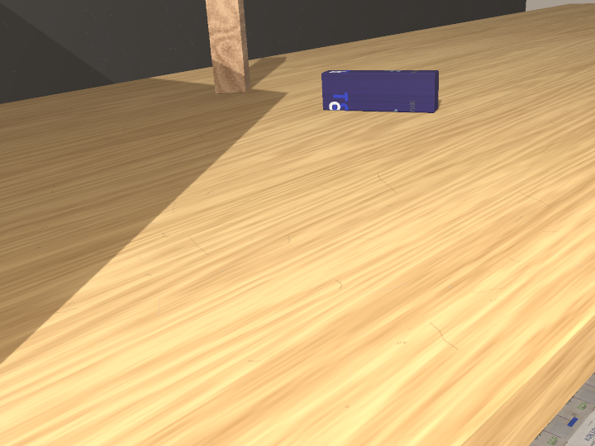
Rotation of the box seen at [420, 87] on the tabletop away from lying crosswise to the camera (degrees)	24
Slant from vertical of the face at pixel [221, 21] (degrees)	0
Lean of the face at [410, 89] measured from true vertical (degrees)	0
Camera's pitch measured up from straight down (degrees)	69
